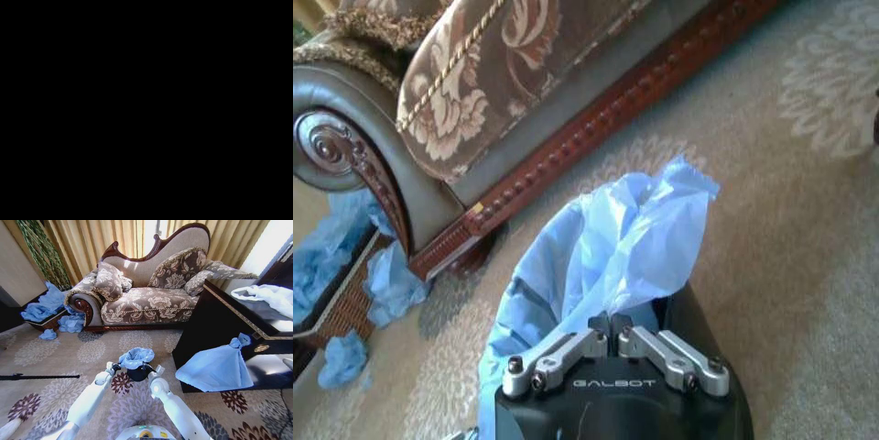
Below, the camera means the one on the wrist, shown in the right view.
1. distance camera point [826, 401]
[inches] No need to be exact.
14 in
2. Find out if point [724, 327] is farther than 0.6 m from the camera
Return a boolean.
false
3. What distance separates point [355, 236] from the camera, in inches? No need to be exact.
51 in
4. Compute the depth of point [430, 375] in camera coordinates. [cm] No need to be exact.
84 cm
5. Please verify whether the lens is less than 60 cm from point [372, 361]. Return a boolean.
false
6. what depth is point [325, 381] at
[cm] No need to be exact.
105 cm
